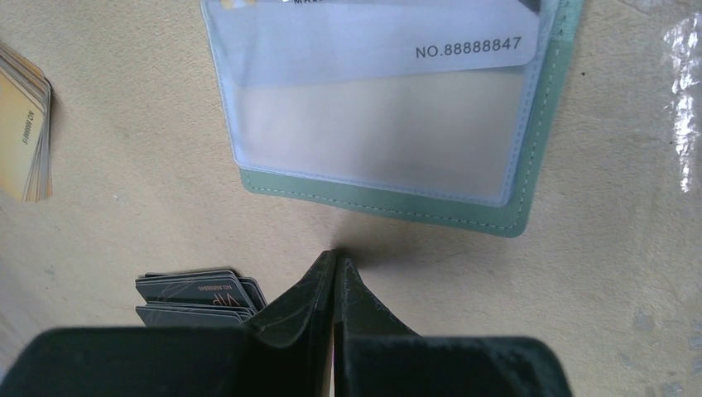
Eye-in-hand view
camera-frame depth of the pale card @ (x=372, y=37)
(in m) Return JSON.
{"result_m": 0.094}
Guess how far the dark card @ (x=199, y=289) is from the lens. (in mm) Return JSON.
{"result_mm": 193}
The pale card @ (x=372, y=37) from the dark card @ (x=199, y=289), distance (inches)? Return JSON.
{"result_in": 6.4}
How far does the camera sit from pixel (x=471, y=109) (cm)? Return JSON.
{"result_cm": 9.8}
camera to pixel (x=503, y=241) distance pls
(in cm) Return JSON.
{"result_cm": 12.1}
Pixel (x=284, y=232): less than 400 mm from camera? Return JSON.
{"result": true}
